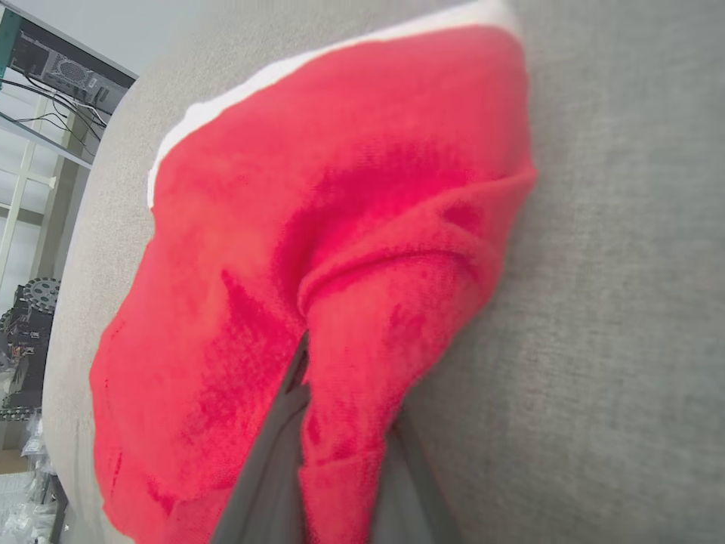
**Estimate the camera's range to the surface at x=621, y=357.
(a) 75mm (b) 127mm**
(a)

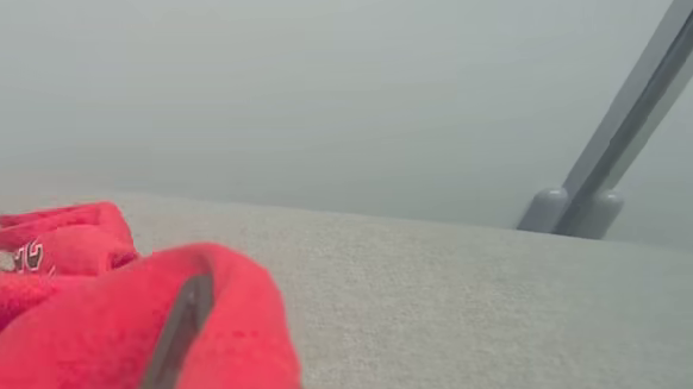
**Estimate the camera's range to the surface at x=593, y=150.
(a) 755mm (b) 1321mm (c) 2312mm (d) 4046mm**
(a)

